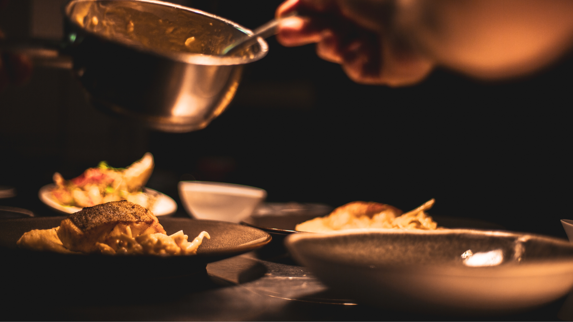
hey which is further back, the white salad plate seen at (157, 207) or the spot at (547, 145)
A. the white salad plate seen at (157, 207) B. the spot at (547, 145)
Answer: B
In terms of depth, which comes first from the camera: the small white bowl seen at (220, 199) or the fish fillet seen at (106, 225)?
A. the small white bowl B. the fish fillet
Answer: B
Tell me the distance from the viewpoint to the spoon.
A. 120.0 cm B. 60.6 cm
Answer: B
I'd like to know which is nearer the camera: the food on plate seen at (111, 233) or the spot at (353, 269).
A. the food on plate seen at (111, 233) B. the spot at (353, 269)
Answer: B
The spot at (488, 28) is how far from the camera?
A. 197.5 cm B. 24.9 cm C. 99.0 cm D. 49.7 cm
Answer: D
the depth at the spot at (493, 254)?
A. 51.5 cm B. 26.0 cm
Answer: A
